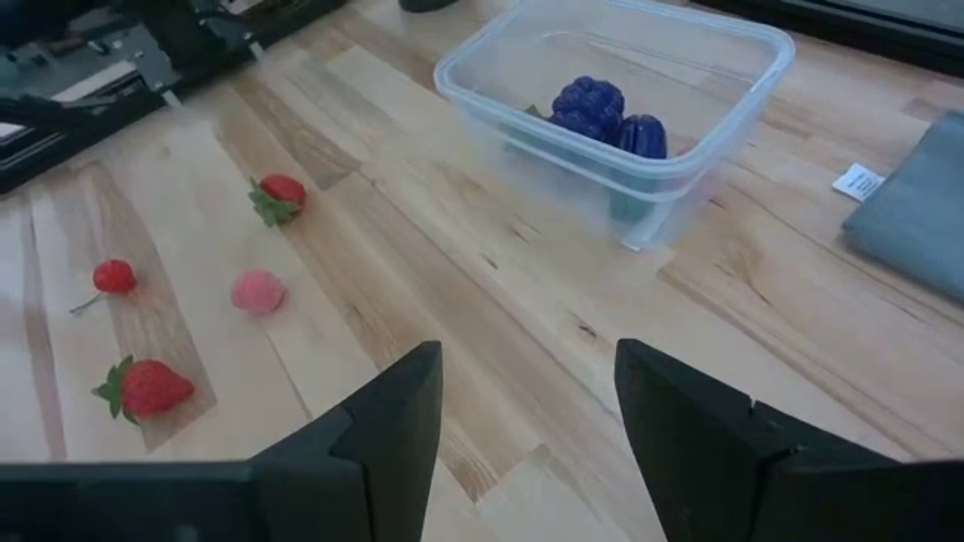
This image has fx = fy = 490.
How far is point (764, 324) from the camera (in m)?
0.25
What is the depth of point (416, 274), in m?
0.32
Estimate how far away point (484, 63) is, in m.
0.32
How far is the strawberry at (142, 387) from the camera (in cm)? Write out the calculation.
Real size ≈ 3.7 cm
Opposite edges: (122, 363), (161, 411)
Size in pixels = √((161 - 122)² + (411 - 363)²) = 62 px
Distance from the camera = focal length × real size / size in pixels = 490 × 3.7 / 62 = 29.2 cm
